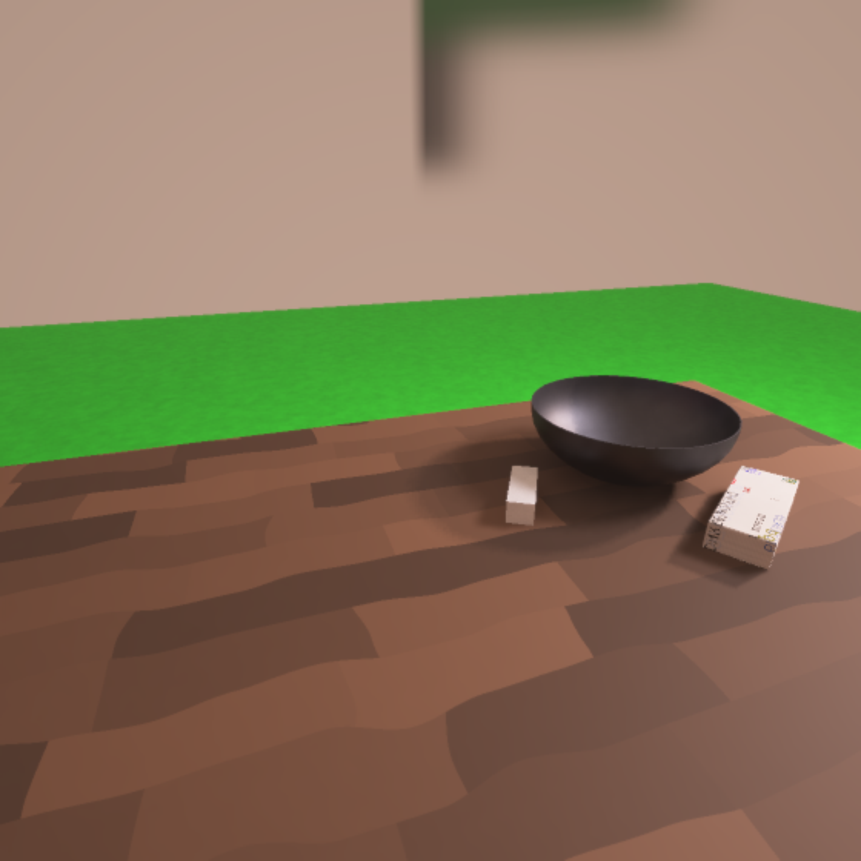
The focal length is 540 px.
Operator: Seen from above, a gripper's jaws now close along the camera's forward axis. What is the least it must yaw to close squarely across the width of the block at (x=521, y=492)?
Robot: 78 degrees.
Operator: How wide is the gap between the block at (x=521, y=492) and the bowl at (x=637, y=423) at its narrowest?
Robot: 2.1 centimetres.
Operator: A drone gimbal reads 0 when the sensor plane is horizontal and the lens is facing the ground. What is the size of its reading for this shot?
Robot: 66 degrees.
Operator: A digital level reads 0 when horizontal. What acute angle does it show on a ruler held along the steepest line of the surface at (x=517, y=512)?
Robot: 90 degrees.
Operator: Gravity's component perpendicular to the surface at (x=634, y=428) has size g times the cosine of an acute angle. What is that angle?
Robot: 37 degrees.
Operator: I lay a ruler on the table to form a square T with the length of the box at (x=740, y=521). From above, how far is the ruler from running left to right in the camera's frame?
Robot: 39 degrees.
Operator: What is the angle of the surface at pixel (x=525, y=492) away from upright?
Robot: 90 degrees.
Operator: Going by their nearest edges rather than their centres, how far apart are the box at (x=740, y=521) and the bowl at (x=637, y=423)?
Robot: 1.7 centimetres.
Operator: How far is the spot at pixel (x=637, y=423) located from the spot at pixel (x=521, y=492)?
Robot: 20.1 centimetres.
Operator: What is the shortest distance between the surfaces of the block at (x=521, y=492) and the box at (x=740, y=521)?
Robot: 12.3 centimetres.
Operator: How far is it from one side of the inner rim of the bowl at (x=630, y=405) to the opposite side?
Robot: 17.7 centimetres.
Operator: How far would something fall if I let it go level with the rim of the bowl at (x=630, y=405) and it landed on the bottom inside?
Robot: 5.9 centimetres.
